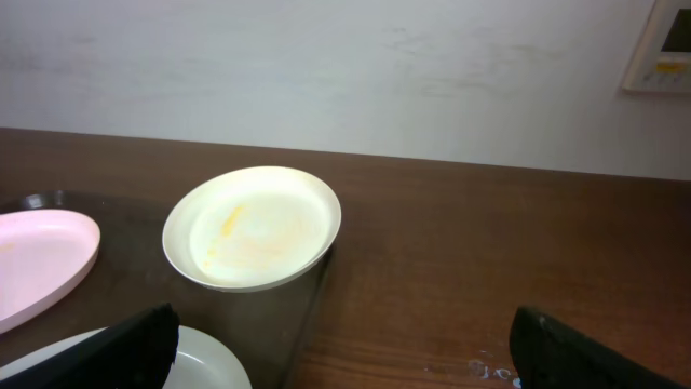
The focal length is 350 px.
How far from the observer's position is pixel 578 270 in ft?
1.213

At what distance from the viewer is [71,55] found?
611mm

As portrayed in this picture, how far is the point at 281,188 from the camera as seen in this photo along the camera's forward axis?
434mm

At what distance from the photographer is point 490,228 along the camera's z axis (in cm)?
43.4

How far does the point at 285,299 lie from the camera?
0.321 meters

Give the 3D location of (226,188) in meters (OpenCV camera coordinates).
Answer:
(-0.142, -0.006, 0.427)

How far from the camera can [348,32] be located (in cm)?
53.5

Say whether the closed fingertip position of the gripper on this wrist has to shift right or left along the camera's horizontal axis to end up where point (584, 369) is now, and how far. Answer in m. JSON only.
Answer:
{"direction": "right", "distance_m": 0.047}

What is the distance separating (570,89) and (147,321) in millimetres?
627

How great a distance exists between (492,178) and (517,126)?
9.7 cm

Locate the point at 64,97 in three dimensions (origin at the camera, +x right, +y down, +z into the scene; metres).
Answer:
(-0.523, -0.179, 0.652)

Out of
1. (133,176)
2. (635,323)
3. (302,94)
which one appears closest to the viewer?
(635,323)

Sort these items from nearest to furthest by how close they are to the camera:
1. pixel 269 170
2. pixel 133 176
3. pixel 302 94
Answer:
1. pixel 269 170
2. pixel 133 176
3. pixel 302 94

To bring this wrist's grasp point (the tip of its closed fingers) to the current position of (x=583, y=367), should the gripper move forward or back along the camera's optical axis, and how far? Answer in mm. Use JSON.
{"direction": "back", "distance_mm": 28}

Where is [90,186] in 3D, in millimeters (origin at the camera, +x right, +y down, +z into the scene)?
(-361, -10, 497)

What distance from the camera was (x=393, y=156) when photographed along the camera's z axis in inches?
24.51

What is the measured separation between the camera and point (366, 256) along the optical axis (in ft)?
1.248

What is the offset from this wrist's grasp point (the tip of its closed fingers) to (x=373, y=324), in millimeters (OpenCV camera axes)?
(27, 78, 206)

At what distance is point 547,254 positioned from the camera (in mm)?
392

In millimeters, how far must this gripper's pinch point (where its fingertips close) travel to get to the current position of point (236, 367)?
191

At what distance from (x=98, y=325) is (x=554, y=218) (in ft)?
1.698

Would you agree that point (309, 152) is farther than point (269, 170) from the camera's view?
Yes

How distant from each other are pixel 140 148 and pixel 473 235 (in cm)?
56.8

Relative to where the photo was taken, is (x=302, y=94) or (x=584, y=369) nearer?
(x=584, y=369)

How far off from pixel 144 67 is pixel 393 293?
572 mm

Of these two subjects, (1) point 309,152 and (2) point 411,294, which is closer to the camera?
(2) point 411,294

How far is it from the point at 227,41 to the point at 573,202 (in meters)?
0.584
